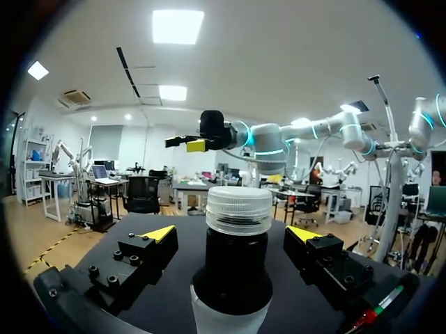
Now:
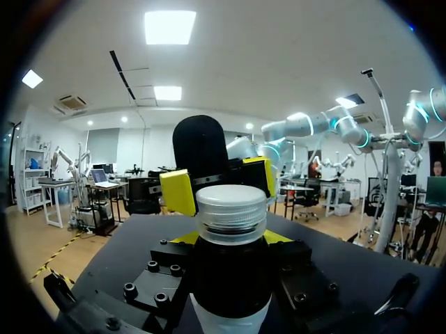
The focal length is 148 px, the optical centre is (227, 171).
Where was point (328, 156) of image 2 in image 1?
[330, 163]
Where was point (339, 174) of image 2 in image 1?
[340, 181]
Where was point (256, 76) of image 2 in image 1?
[261, 79]
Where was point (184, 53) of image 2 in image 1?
[190, 53]
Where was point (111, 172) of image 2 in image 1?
[113, 169]
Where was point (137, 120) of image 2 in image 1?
[141, 118]
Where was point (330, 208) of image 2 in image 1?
[330, 215]
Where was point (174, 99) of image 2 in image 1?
[179, 99]
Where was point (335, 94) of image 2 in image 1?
[340, 101]
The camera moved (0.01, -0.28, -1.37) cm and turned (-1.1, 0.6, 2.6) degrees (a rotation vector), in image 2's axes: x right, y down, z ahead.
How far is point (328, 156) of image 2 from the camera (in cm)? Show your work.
Same point in image 1: (330, 163)
Lens distortion: too large to triangulate
Estimated depth: about 455.0 cm
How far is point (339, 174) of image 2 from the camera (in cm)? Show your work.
Same point in image 1: (340, 181)
Lens distortion: too large to triangulate
Estimated depth: about 314.2 cm
